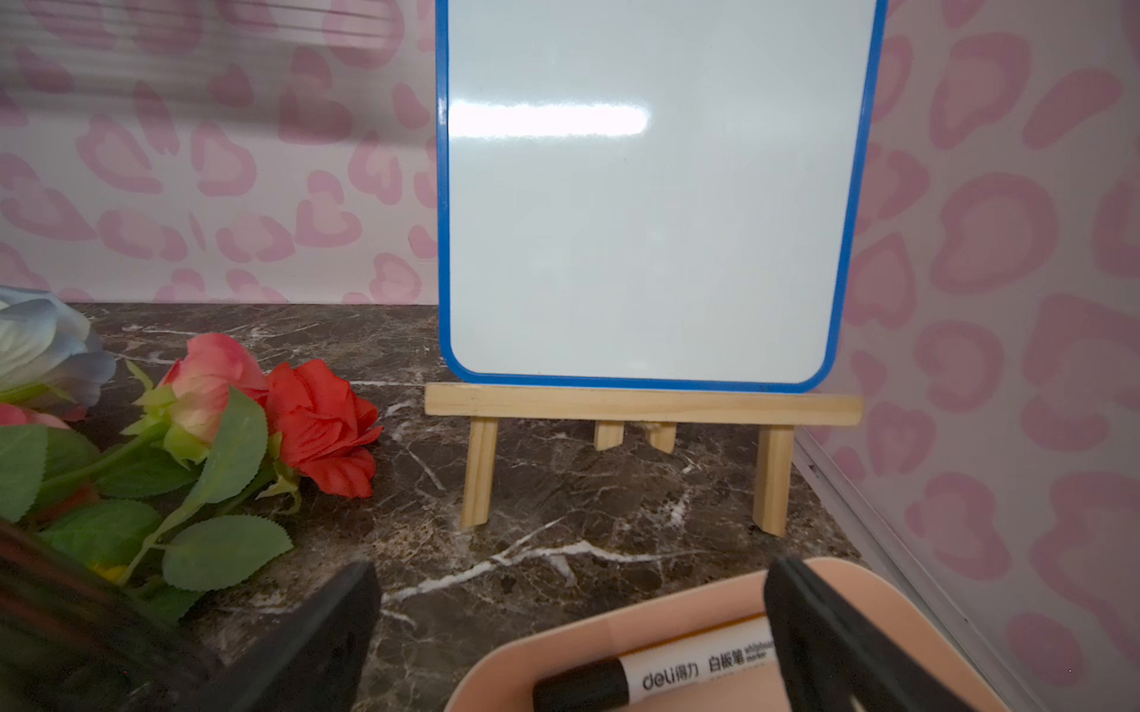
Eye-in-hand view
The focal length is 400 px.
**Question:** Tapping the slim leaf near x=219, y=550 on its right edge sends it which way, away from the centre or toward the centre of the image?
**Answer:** away from the centre

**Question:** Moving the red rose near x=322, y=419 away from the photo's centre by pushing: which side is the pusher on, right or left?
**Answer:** right

